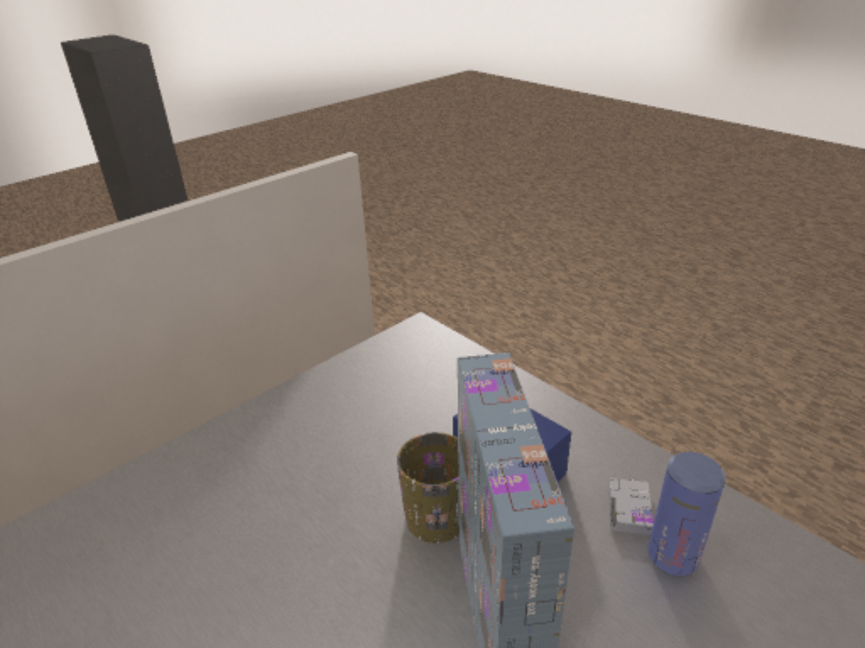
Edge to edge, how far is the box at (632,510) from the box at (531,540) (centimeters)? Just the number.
12.4
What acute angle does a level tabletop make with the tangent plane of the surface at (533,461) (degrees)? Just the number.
0
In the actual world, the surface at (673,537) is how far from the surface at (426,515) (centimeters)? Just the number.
25.2
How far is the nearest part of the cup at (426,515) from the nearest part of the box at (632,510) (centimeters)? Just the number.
16.0
